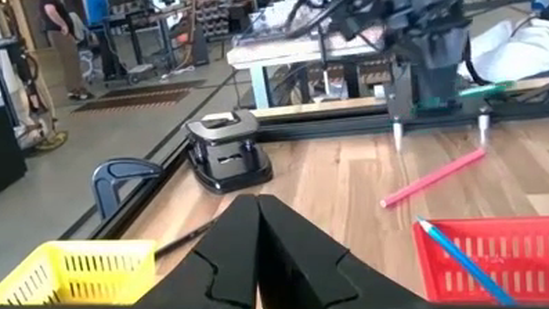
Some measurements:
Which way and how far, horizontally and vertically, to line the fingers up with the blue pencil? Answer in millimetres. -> Right 132 millimeters and down 106 millimeters
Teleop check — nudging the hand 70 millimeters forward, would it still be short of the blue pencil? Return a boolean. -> True
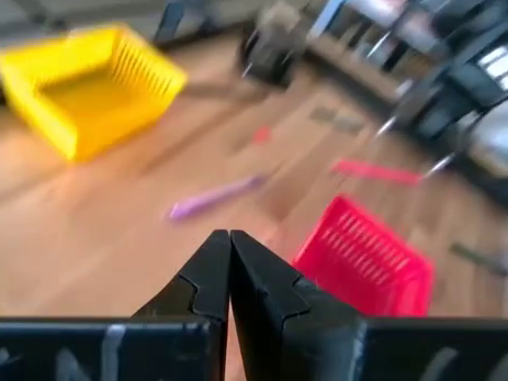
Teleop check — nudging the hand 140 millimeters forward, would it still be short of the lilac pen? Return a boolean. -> True
